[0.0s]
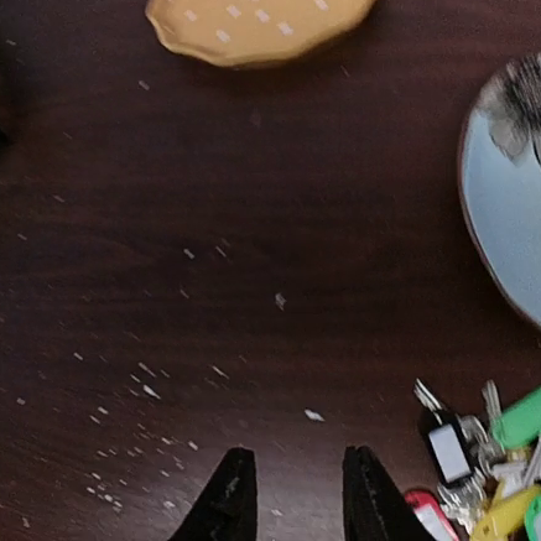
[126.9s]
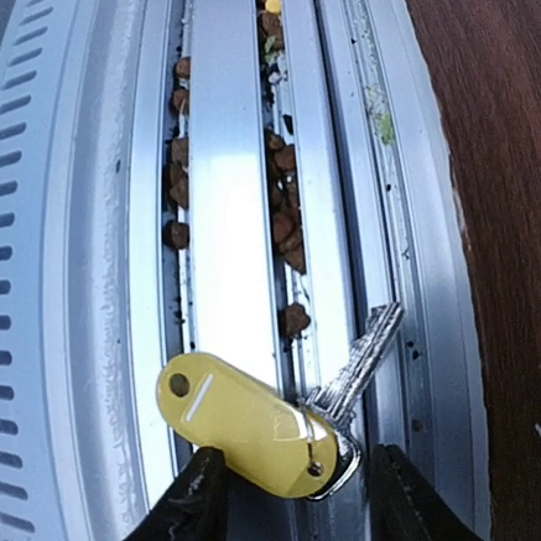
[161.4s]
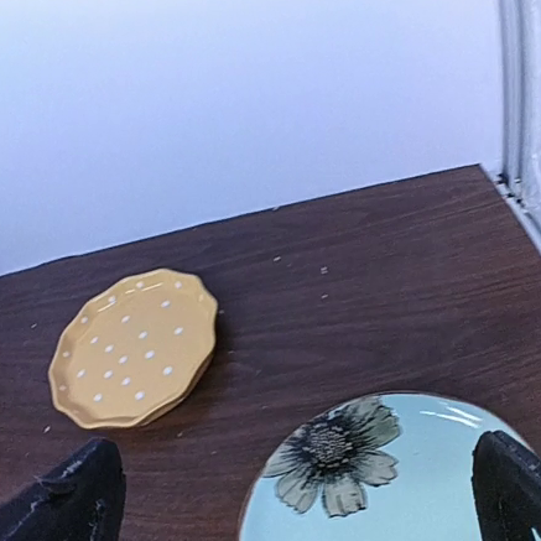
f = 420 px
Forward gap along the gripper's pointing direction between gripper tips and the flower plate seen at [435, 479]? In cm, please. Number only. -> 9.2
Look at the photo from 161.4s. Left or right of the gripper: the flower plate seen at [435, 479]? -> right
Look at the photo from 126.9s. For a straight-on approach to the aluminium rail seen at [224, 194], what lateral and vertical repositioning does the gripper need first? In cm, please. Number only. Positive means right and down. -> -1.9, -5.4
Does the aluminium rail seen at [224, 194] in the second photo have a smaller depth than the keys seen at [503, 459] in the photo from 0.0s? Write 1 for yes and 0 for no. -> 1
